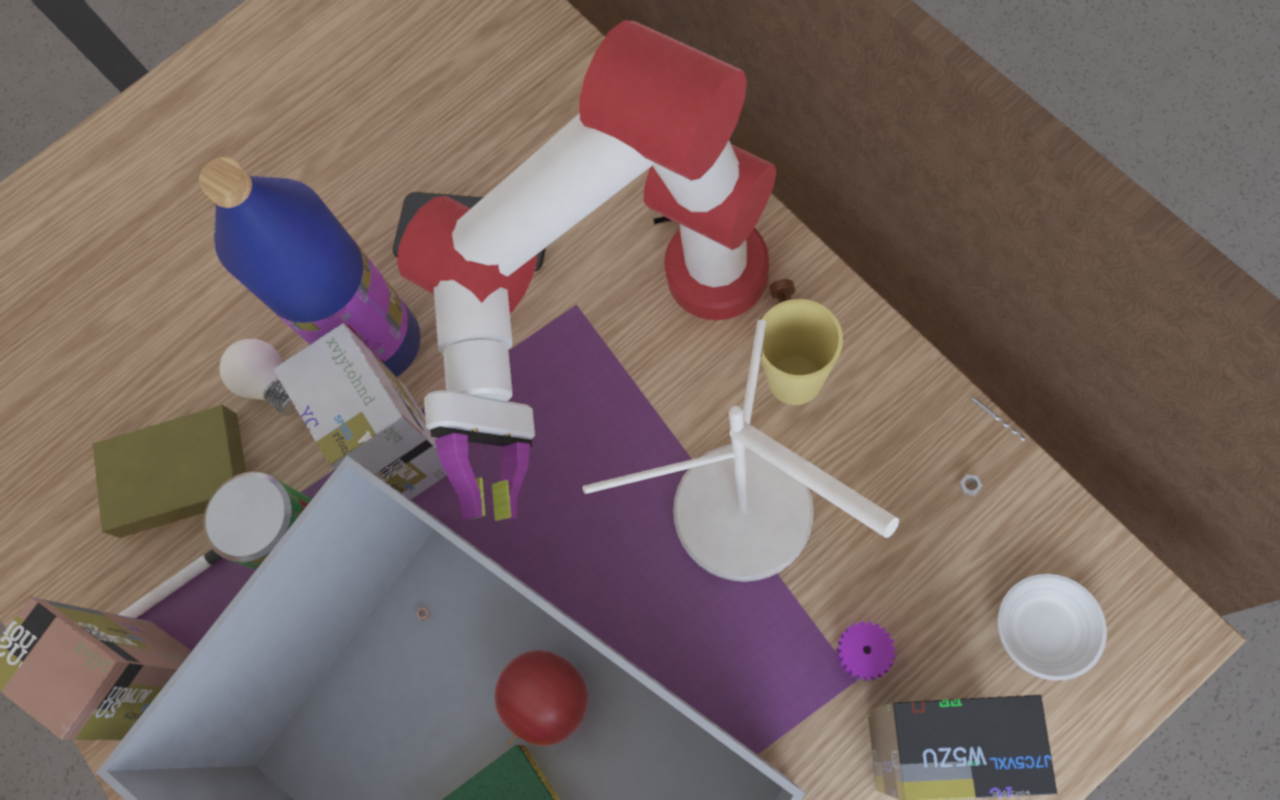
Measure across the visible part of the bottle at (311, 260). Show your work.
Real size ≈ 8.6 cm
Endpoints: (269, 308), (342, 226)
Size in pixels = √((342 - 269)² + (308 - 226)²) = 110 px
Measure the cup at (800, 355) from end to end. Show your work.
Real size ≈ 9.0 cm
Endpoints: (798, 404), (804, 300)
Size in pixels = √((804 - 798)² + (404 - 300)²) = 104 px
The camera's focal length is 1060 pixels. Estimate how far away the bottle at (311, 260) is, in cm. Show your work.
Depth = focal length · real size / size in pixels = 1060 · 8.6 / 110 = 82.9 cm
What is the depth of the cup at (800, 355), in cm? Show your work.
Depth = focal length · real size / size in pixels = 1060 · 9.0 / 104 = 91.7 cm
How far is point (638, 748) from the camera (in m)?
0.873
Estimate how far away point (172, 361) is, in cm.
103.5
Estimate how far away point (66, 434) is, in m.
1.023
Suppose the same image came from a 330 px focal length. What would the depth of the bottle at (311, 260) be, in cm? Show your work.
Depth = focal length · real size / size in pixels = 330 · 8.6 / 110 = 25.8 cm
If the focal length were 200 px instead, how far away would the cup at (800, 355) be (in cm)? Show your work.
Depth = focal length · real size / size in pixels = 200 · 9.0 / 104 = 17.3 cm
